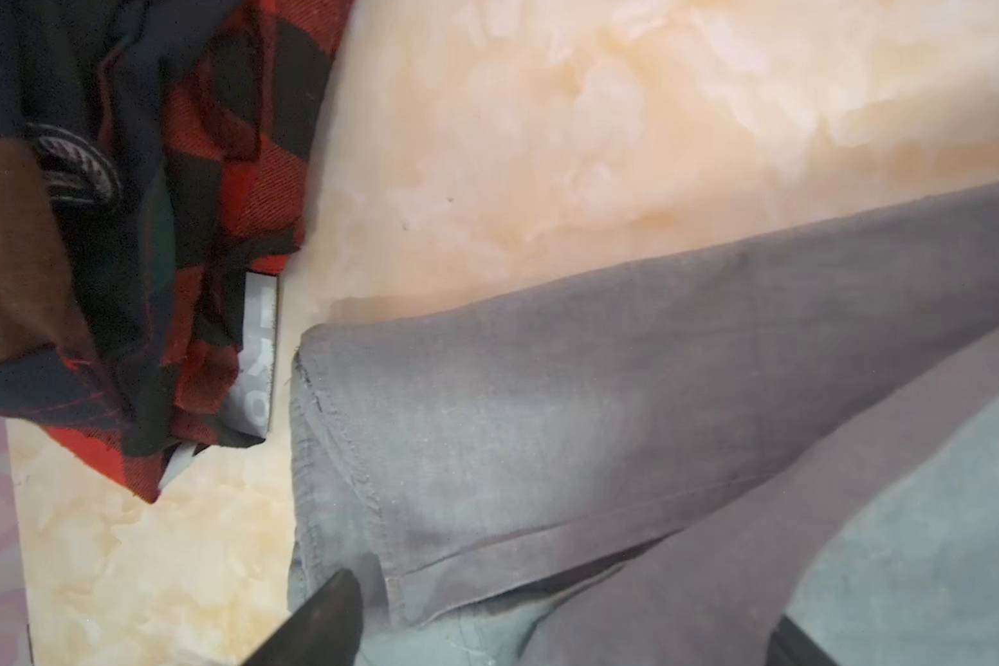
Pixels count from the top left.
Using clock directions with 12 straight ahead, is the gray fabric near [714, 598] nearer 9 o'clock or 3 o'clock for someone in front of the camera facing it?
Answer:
9 o'clock
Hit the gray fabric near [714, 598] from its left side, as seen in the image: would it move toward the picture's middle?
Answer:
no
